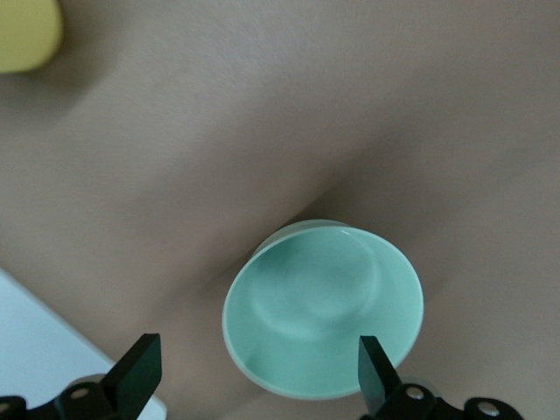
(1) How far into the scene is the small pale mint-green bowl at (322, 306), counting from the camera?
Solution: 240 mm
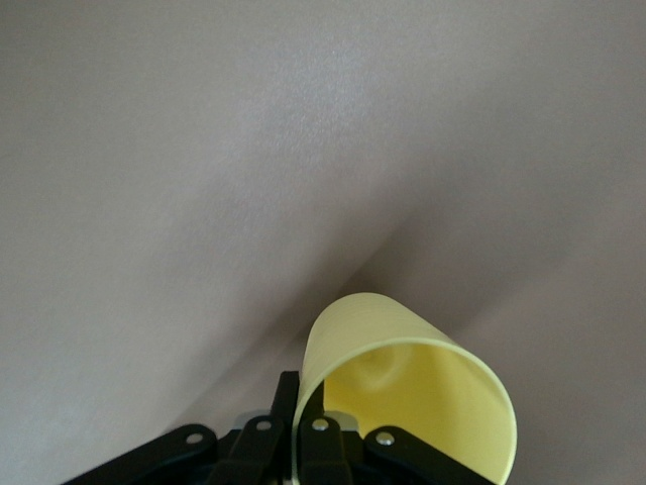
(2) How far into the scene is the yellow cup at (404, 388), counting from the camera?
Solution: 203 mm
